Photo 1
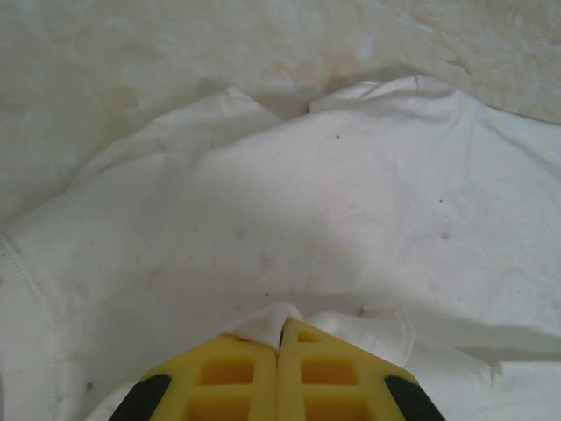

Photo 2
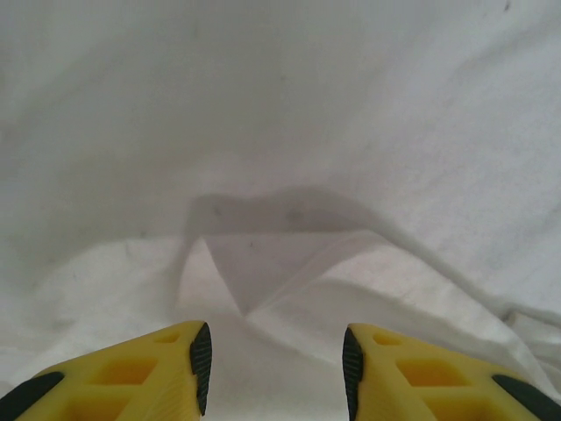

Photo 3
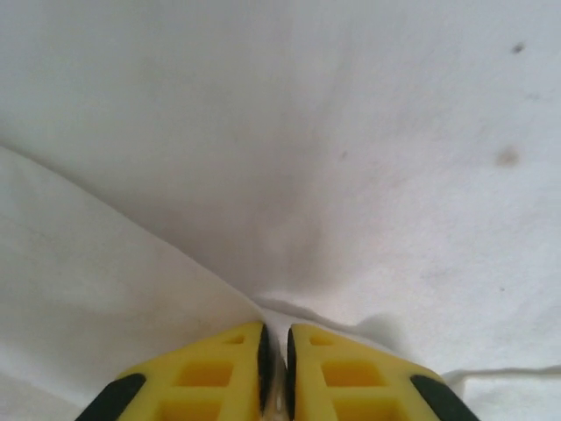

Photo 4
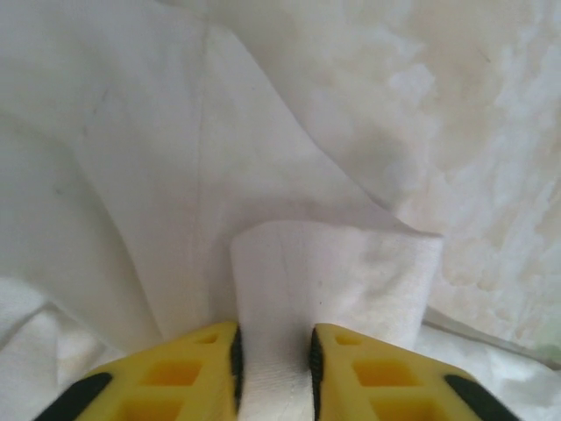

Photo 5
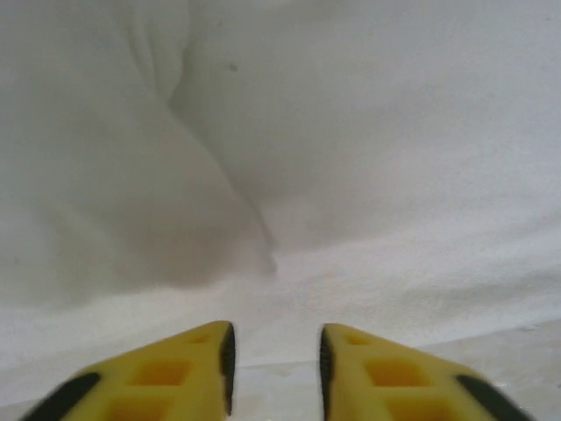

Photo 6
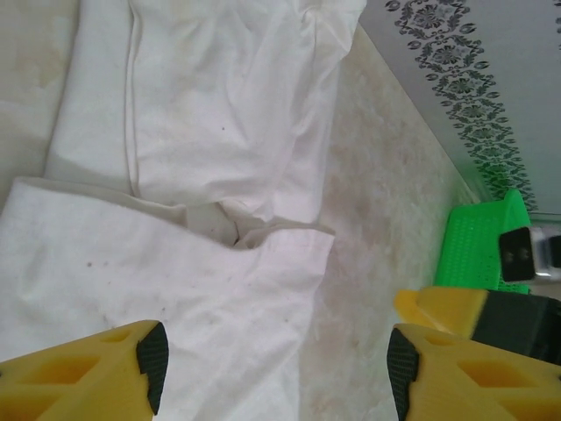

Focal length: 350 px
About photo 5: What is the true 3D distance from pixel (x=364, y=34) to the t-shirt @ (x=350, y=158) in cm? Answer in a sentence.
It comes to 3.4 centimeters.
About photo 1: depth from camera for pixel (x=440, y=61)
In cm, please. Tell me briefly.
About 28.7 centimeters.
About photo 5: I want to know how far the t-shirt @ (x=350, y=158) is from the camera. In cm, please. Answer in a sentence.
It's roughly 10.6 centimeters from the lens.
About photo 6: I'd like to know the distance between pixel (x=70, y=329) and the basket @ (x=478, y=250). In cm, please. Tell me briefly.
56.7 centimeters or so.
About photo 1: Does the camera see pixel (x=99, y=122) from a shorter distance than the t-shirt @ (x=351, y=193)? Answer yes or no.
yes
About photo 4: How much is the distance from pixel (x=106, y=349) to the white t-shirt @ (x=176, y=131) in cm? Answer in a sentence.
That's roughly 7.0 centimeters.
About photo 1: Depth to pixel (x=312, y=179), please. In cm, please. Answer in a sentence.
Pixel (x=312, y=179) sits about 21.0 centimeters away.
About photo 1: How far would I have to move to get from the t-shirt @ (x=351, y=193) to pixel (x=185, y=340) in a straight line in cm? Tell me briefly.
13.6 centimeters
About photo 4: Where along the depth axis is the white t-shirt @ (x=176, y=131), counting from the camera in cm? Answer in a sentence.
It's 9.5 centimeters away.
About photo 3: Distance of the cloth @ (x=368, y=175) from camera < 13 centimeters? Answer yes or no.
yes
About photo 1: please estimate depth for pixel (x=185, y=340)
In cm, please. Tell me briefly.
Roughly 19.0 centimeters.
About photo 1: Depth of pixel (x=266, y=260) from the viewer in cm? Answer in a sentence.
Pixel (x=266, y=260) sits about 21.2 centimeters away.
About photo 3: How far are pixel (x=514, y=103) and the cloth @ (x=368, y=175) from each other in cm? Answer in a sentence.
The distance is about 4.2 centimeters.
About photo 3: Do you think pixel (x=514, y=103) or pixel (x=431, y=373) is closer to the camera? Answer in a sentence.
Pixel (x=431, y=373) is closest.
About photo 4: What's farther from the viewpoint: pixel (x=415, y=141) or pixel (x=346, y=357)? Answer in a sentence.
Pixel (x=415, y=141) lies farther out.
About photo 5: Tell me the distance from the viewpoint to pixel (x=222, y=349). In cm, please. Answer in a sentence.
I'd estimate 7.7 centimeters.
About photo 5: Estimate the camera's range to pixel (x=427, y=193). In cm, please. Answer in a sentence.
I'd estimate 11.4 centimeters.
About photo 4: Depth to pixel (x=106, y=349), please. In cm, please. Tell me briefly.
Approximately 10.6 centimeters.
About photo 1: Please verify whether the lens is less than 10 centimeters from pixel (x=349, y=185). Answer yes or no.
no
